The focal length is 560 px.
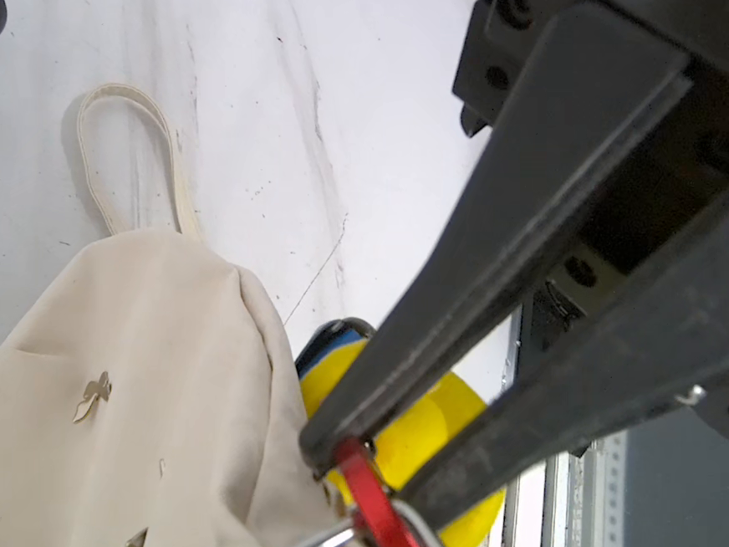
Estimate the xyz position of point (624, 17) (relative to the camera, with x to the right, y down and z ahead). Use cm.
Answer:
(3.8, -3.6, 9.3)

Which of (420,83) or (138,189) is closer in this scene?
(138,189)

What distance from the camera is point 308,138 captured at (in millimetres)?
410

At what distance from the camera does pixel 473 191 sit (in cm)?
9.5

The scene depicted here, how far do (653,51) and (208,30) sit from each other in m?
0.370

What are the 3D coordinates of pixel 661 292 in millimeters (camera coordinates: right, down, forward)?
(39, 2, 86)

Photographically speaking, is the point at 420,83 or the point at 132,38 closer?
the point at 132,38

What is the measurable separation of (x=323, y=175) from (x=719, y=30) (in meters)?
0.329

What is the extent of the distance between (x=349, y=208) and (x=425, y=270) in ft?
1.030

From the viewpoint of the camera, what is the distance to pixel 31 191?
30.5cm

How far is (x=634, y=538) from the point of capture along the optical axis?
443mm

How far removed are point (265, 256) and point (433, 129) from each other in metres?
0.183

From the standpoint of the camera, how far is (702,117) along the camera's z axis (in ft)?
0.299

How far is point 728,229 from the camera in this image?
0.083 metres

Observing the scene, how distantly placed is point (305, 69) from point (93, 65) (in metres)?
0.157

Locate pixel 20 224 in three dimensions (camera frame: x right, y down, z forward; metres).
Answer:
(-0.201, -0.026, 0.298)

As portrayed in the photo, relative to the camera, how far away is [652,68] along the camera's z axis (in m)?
0.089

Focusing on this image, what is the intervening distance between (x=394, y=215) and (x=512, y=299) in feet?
1.045

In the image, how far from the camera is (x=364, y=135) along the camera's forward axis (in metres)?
0.435

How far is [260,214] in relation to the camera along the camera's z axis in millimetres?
374
